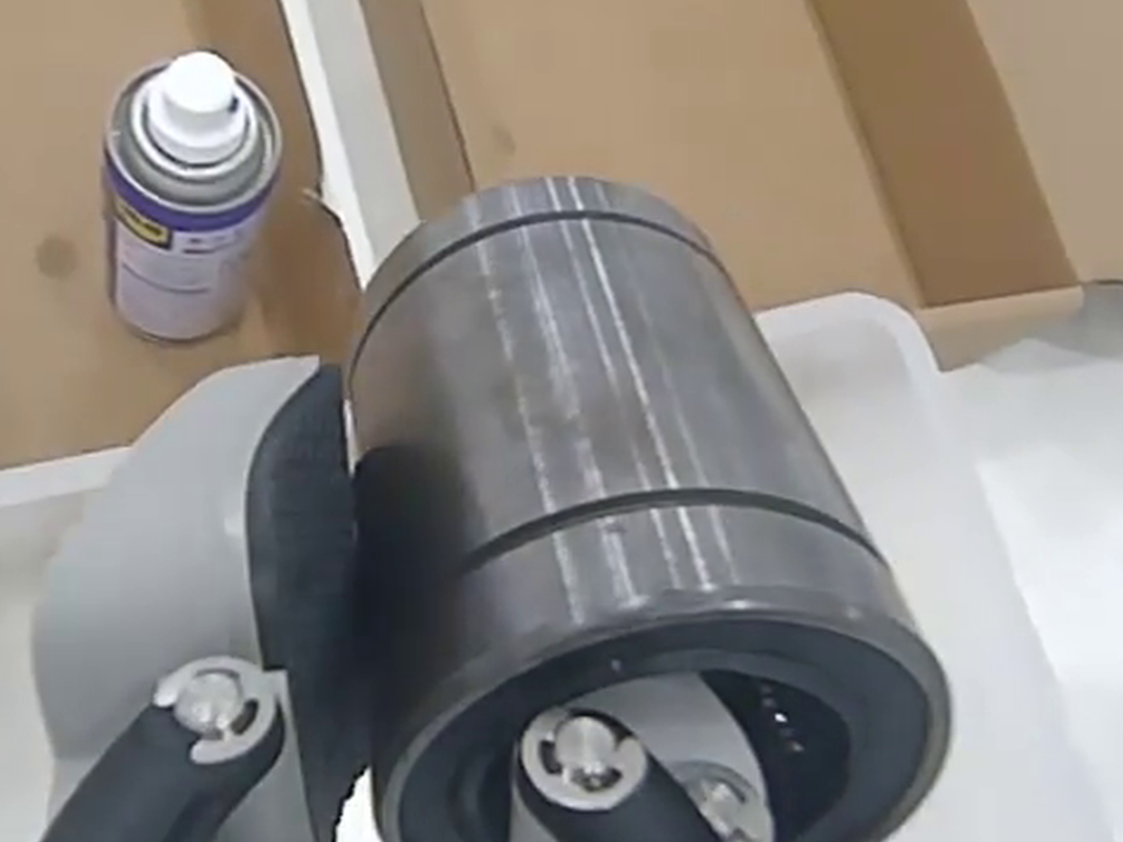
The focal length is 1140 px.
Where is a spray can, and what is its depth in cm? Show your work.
Location: (192, 202)
Edge pixels: (105, 196), (273, 196)
Apparent span = 273 - 105 = 168 px
Physical span: about 4.3 cm
Distance from the camera = focal length * physical span / apparent span = 1140 * 4.3 / 168 = 29.2 cm
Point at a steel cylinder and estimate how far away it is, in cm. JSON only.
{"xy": [615, 490], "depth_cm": 10.4}
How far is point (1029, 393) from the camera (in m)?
0.452
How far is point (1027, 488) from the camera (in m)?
0.440
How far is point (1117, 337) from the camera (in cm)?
47.3
